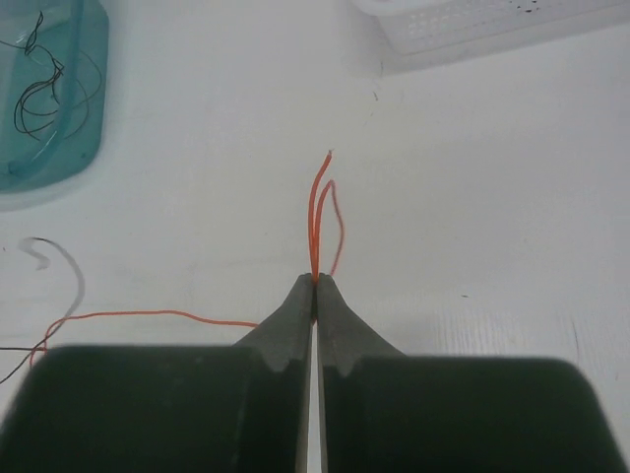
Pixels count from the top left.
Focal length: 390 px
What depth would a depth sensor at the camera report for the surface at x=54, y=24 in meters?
0.625 metres
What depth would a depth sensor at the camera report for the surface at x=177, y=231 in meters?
0.454 metres
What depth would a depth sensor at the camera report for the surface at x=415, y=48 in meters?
0.423 metres
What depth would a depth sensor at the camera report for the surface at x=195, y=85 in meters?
0.516 metres
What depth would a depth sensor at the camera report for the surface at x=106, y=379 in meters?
0.033 metres
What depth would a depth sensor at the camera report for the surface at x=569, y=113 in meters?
0.377 metres
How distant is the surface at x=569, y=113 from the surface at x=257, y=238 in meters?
0.343 metres
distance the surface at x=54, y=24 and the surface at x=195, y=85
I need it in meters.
0.322 metres
